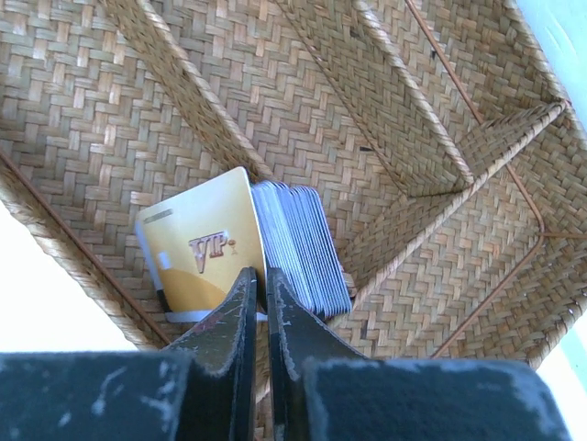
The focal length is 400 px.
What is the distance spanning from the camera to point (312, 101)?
23.4cm

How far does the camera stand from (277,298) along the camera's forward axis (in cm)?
11.1

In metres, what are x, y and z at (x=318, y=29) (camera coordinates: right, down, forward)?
(0.013, -0.104, 0.217)

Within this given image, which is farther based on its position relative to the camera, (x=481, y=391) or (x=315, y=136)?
(x=315, y=136)

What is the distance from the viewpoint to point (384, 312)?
0.252 m

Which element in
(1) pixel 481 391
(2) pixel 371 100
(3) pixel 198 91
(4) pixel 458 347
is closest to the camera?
(1) pixel 481 391

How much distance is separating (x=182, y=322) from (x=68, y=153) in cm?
9.9

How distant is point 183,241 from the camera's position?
17.0 centimetres

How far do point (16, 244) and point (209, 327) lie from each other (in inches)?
5.85

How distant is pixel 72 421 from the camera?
0.029 m

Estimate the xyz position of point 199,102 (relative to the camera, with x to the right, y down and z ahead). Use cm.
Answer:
(-4.3, -5.3, 17.7)

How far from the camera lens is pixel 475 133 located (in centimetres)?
26.5

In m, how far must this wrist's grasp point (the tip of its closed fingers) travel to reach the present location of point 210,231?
0.030

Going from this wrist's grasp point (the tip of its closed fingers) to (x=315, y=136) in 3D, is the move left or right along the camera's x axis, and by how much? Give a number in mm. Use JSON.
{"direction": "right", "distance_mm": 24}

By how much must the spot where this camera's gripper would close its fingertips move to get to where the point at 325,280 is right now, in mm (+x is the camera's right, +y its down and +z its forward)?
(23, 3, 12)

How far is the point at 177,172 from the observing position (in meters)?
0.207

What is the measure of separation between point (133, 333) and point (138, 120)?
10.6 centimetres

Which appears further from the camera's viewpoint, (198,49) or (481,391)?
(198,49)

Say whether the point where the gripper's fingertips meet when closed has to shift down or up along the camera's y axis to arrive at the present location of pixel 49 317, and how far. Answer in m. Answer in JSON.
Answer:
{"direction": "down", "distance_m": 0.026}

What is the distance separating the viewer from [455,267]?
0.894 feet

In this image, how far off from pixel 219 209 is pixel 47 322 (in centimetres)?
11.3

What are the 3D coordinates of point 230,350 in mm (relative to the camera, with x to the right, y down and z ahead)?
(-12, 25, 76)

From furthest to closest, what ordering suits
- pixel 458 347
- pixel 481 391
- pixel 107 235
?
pixel 458 347 > pixel 107 235 > pixel 481 391

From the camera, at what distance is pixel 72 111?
0.620ft

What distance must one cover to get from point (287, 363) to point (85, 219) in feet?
0.532

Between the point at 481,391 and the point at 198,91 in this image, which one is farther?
the point at 198,91

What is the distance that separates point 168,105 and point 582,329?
341 mm
